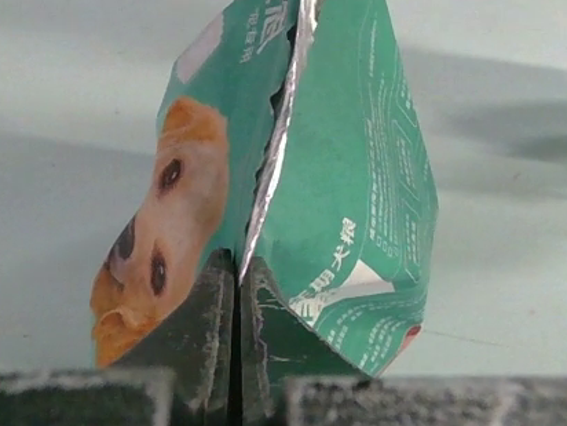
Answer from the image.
i need the depth for the surface at x=366, y=47
23.1 cm.
Which one is farther, camera-wise: the surface at x=108, y=230 or the surface at x=233, y=283?
The surface at x=108, y=230.
Give me the range from the camera to the surface at x=447, y=232.
50.3 cm.
In this picture, how far from the camera is the surface at x=108, y=195?
51.5 cm.
